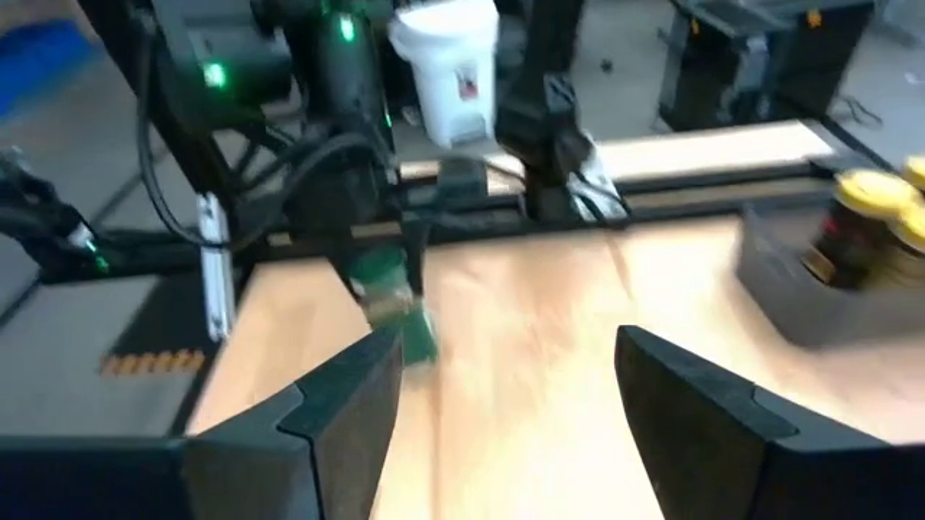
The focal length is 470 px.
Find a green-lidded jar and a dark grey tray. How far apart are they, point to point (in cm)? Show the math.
Green-lidded jar: at (393, 308), depth ≈ 36.4 cm
Dark grey tray: at (820, 317), depth ≈ 37.1 cm
Difference across the image ≈ 33.9 cm
Depth difference = 37.1 - 36.4 = 0.7 cm
Distance = sqrt(difference across the image^2 + depth difference^2) = sqrt(33.9^2 + 0.7^2) = 33.9 cm
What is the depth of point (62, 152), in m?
2.952
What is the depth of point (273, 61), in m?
0.274
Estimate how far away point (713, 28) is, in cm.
187.2
